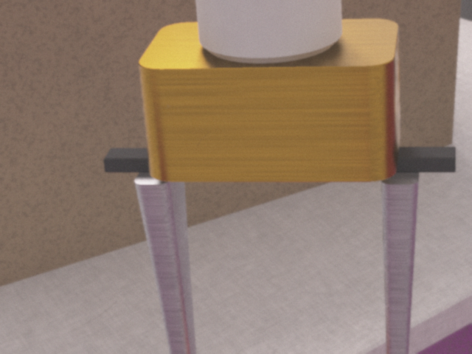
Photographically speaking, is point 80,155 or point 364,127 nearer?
point 364,127

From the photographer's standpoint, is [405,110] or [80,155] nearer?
[80,155]

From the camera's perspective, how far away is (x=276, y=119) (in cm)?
45.3

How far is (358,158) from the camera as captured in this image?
455mm

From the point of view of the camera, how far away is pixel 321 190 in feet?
3.162

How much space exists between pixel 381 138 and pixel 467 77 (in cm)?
64.7

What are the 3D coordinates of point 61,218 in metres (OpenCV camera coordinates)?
(-0.120, 0.029, 0.884)

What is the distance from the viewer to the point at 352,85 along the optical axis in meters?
0.444

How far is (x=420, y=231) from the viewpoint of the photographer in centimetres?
92.0

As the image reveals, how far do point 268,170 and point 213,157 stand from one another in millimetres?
20

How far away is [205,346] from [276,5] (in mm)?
432

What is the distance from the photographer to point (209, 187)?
0.924 metres

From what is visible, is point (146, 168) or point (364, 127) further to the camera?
point (146, 168)

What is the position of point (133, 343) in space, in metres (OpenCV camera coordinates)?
(-0.067, 0.109, 0.841)

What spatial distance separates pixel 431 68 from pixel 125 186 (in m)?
0.244

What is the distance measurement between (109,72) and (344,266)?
8.31 inches

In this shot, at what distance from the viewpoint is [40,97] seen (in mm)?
825

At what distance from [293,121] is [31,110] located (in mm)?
405

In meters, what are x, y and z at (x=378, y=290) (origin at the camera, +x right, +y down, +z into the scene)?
(0.096, 0.077, 0.871)

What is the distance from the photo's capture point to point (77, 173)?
86.9cm

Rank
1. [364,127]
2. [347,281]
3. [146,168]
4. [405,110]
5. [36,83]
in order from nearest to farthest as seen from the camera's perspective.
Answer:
1. [364,127]
2. [146,168]
3. [36,83]
4. [347,281]
5. [405,110]

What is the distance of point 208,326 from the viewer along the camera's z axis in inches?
33.49

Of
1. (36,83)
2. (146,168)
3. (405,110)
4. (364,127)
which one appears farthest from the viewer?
(405,110)
